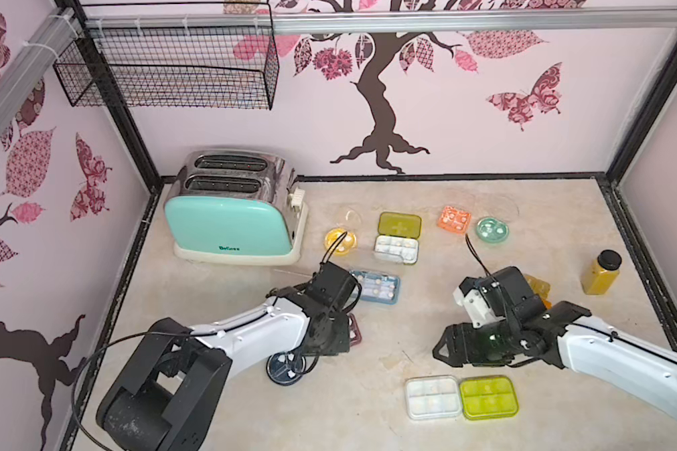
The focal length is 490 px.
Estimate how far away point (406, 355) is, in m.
0.934
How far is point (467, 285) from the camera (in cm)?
83.5
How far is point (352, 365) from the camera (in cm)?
92.3
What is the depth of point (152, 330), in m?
0.493
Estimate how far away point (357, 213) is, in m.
1.178
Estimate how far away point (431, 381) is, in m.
0.894
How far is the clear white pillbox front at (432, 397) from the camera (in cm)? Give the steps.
Opposite edges: (405, 397), (459, 397)
Real span ≈ 9.8 cm
Apparent span = 459 − 405 = 54 px
Depth = focal length × real span / apparent span = 490 × 9.8 / 54 = 88.9 cm
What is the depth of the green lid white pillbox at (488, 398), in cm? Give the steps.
Opposite edges: (458, 399), (517, 396)
Real span ≈ 10.5 cm
Apparent span = √((517 − 458)² + (399 − 396)²) = 59 px
Depth = focal length × real span / apparent span = 490 × 10.5 / 59 = 87.2 cm
